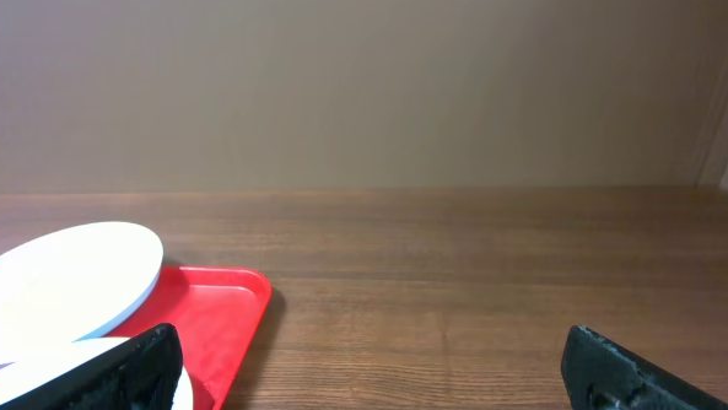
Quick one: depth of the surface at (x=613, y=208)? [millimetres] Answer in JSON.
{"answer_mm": 547}
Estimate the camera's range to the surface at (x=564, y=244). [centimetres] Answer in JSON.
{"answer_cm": 46.7}
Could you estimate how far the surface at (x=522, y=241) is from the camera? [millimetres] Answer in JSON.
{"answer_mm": 478}
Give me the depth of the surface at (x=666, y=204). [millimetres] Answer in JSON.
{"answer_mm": 550}
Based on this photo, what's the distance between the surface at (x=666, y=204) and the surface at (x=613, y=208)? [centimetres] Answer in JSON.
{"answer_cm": 7.9}
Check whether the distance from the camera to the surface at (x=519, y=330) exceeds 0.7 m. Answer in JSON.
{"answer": false}
